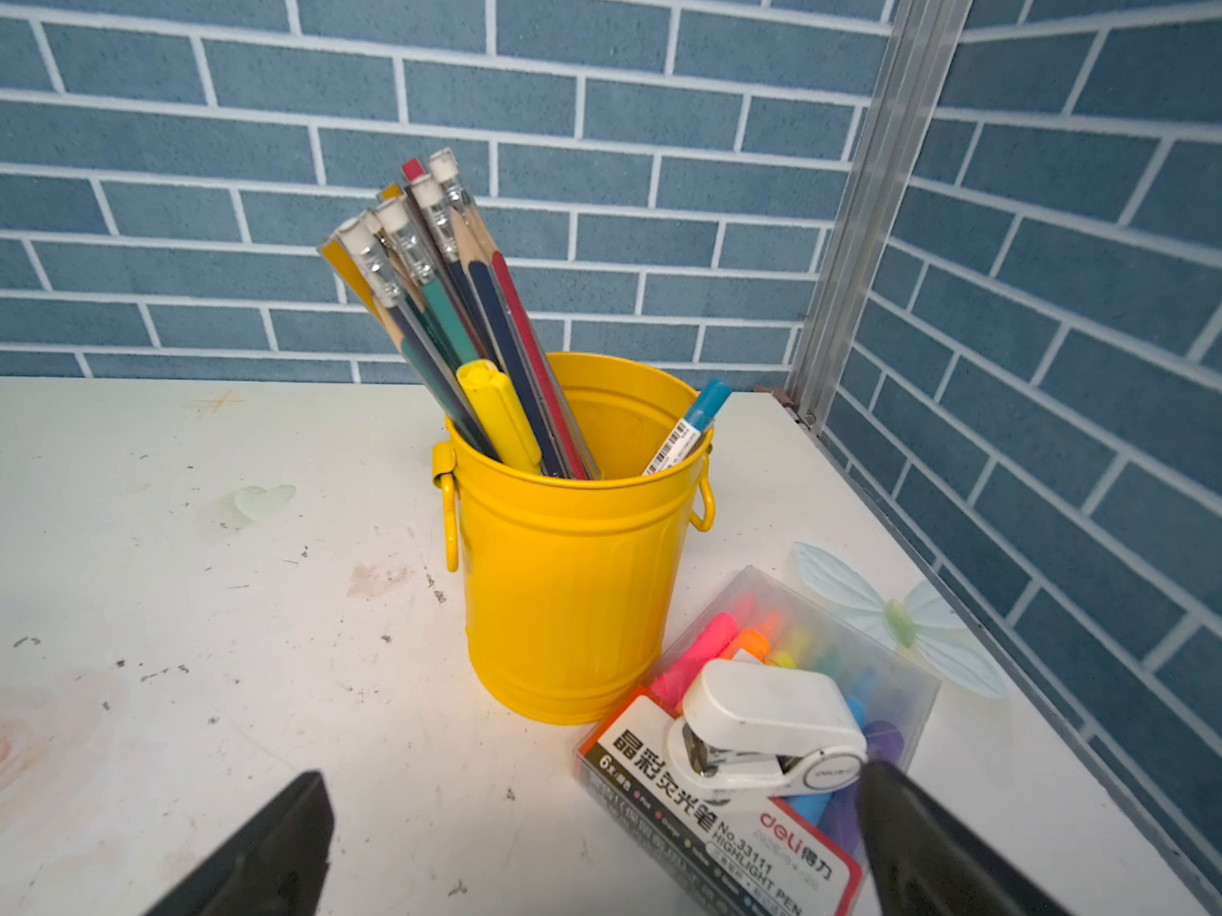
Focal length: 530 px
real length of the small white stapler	6.3 centimeters.
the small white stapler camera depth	17.0 centimeters.
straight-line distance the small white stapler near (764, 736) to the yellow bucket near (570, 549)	8.3 centimeters.
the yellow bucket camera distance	16.8 centimeters.
